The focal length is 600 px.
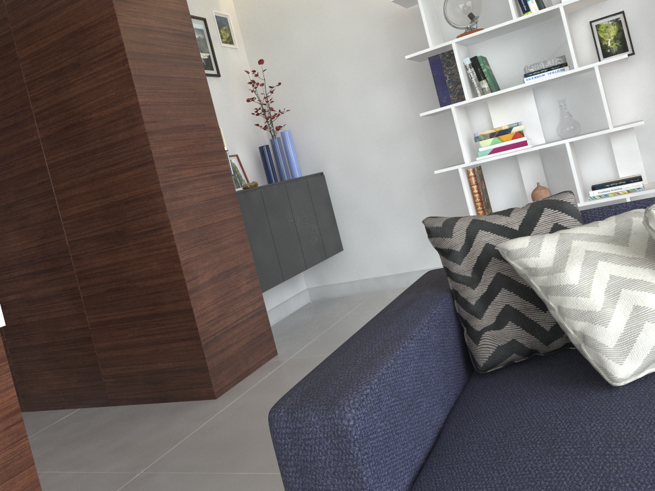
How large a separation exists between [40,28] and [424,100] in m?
2.27

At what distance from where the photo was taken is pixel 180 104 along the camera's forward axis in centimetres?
292

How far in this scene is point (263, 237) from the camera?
3433 millimetres

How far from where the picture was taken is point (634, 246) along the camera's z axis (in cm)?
133

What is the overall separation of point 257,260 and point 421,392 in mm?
2199

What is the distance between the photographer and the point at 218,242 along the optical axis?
3.02 m

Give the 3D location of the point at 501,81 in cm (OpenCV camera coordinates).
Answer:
(107, -101, 358)

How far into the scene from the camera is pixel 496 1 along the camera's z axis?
349 cm

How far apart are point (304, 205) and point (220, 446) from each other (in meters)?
1.92

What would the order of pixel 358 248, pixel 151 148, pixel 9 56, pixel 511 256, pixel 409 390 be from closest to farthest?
pixel 409 390, pixel 511 256, pixel 151 148, pixel 9 56, pixel 358 248

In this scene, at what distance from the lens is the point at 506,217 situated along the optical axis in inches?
60.3

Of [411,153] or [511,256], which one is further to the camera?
[411,153]

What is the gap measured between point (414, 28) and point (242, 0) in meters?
1.36

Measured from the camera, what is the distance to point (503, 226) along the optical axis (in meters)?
1.51

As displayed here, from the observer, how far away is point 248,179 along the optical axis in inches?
161

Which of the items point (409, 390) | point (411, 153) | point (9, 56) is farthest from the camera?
point (411, 153)

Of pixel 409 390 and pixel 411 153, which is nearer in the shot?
pixel 409 390

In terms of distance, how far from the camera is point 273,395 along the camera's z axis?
268 centimetres

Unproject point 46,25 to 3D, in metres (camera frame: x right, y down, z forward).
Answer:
(-1.38, -1.08, 2.83)

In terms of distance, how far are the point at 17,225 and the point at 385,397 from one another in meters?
2.79

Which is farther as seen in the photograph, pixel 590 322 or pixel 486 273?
pixel 486 273

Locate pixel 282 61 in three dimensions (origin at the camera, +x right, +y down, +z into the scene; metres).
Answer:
(-0.33, -1.33, 4.21)

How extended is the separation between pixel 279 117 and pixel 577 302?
3.35 metres
